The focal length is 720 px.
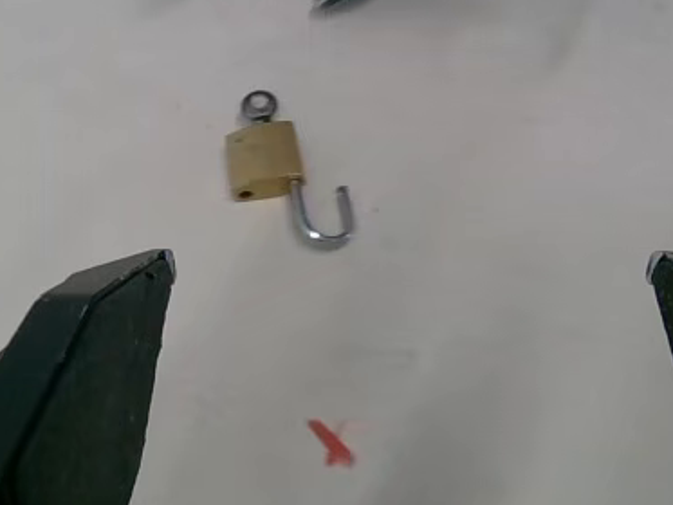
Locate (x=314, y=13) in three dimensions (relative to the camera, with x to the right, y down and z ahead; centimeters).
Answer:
(-0.8, -9.2, 27.1)

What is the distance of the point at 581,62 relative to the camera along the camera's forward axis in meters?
0.268

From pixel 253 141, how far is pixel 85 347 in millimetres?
164

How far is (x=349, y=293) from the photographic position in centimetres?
21.0

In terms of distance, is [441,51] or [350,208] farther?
[441,51]

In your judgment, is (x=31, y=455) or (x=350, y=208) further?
(x=350, y=208)

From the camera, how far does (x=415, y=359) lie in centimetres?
19.9

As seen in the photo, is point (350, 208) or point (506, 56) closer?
point (350, 208)

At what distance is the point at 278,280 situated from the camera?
0.211 metres

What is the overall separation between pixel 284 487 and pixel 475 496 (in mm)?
48

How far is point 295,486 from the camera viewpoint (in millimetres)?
179

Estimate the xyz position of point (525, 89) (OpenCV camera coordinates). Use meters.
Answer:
(0.070, -0.060, 0.258)

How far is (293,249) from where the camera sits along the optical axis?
21.7 centimetres

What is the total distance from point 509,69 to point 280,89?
0.282 ft

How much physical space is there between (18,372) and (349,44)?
0.218 m

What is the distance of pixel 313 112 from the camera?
0.804 ft

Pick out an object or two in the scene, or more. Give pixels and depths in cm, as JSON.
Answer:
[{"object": "key", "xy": [255, 109], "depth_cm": 24.3}]

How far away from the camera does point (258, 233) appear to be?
0.718 ft
